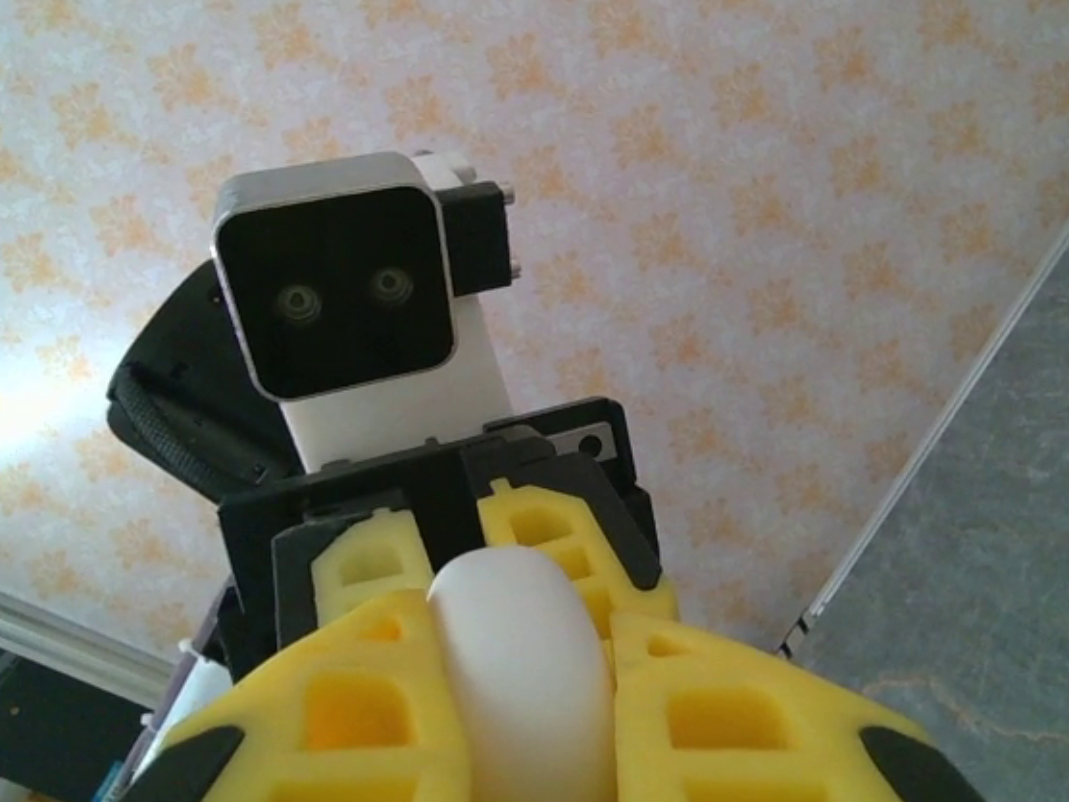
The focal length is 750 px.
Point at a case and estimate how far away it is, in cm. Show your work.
Position in the image: (523, 676)
Edges: (458, 705), (607, 675)
Apparent size = √((607 − 458)² + (705 − 675)²) = 152 px
True size ≈ 1.4 cm
Distance from the camera = focal length × true size ÷ apparent size = 750 × 1.4 ÷ 152 = 6.9 cm
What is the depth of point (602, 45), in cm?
64.3
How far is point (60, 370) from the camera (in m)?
0.698
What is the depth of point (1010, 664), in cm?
47.4
